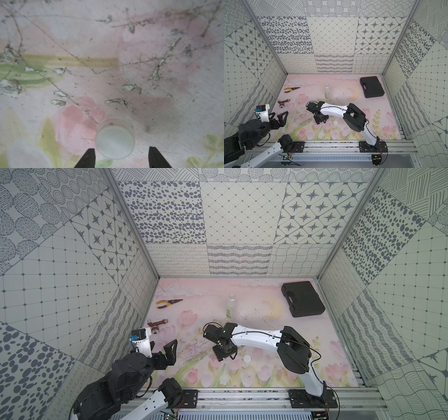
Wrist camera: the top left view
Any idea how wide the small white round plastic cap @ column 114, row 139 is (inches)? 1.5
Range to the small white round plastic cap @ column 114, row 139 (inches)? 4.0
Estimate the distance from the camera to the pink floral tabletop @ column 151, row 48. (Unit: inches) 3.3
